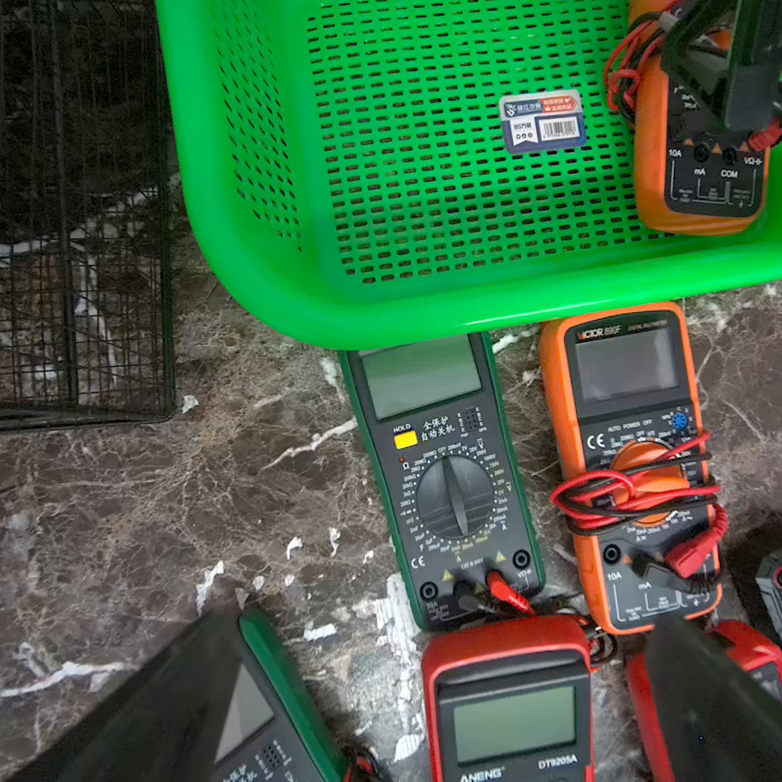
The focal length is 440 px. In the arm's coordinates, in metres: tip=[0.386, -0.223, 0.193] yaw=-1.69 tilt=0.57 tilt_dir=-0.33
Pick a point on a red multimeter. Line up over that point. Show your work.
Red multimeter: pixel (504, 674)
Where the gripper would land: (403, 509)
Gap right in the image ≈ 0.050 m
Gap up in the image ≈ -0.072 m
Image right, in the arm's axes = (cos(yaw), sin(yaw)) = (cos(-1.69), sin(-1.69)) = (-0.119, -0.993)
Image up, in the arm's axes = (-sin(yaw), cos(yaw)) = (0.993, -0.119)
Move = gap right · image right + gap up · image up = 0.050 · (-0.119, -0.993) + (-0.072) · (0.993, -0.119) = (-0.077, -0.041) m
Target = tip + move = (0.386, -0.223) + (-0.077, -0.041) = (0.309, -0.264) m
Length of the move = √((-0.077)² + (-0.041)²) = 0.087 m
Lined up already (within 0.02 m)? 0.087 ≥ 0.02, so no
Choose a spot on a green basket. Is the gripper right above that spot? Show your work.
Green basket: pixel (378, 230)
Where the gripper would land: (403, 509)
Gap right in the image ≈ -0.016 m
Gap up in the image ≈ 0.156 m
Image right, in the arm's axes = (cos(yaw), sin(yaw)) = (cos(-1.69), sin(-1.69)) = (-0.119, -0.993)
Image up, in the arm's axes = (-sin(yaw), cos(yaw)) = (0.993, -0.119)
Move = gap right · image right + gap up · image up = -0.016 · (-0.119, -0.993) + 0.156 · (0.993, -0.119) = (0.157, -0.003) m
Target = tip + move = (0.386, -0.223) + (0.157, -0.003) = (0.543, -0.226) m
Length of the move = √(0.157² + (-0.003)²) = 0.157 m
Lined up (within 0.02 m)? 0.157 ≥ 0.02, so no
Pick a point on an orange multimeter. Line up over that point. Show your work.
Orange multimeter: pixel (618, 363)
Where the gripper would land: (403, 509)
Gap right in the image ≈ 0.118 m
Gap up in the image ≈ 0.077 m
Image right, in the arm's axes = (cos(yaw), sin(yaw)) = (cos(-1.69), sin(-1.69)) = (-0.119, -0.993)
Image up, in the arm's axes = (-sin(yaw), cos(yaw)) = (0.993, -0.119)
Move = gap right · image right + gap up · image up = 0.118 · (-0.119, -0.993) + 0.077 · (0.993, -0.119) = (0.062, -0.126) m
Target = tip + move = (0.386, -0.223) + (0.062, -0.126) = (0.448, -0.349) m
Length of the move = √(0.062² + (-0.126)²) = 0.140 m
Lined up already (within 0.02 m)? 0.140 ≥ 0.02, so no
